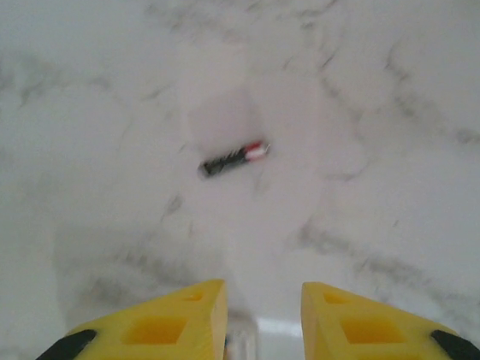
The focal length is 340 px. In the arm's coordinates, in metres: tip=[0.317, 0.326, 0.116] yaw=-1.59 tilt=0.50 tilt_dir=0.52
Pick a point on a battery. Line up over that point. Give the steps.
Battery: pixel (254, 151)
Where the gripper would land: (314, 231)
Gap right in the image ≈ -0.032 m
Gap up in the image ≈ 0.044 m
Image right, in the arm's axes = (cos(yaw), sin(yaw)) = (cos(-1.59), sin(-1.59)) = (-0.019, -1.000)
Image up, in the arm's axes = (-sin(yaw), cos(yaw)) = (1.000, -0.019)
Move = gap right * image right + gap up * image up = -0.032 * (-0.019, -1.000) + 0.044 * (1.000, -0.019) = (0.045, 0.031) m
Goal = tip + move = (0.317, 0.326) + (0.045, 0.031) = (0.362, 0.357) m
Length of the move = sqrt(0.045^2 + 0.031^2) = 0.055 m
Lined up already (within 0.02 m)? 0.055 >= 0.02, so no
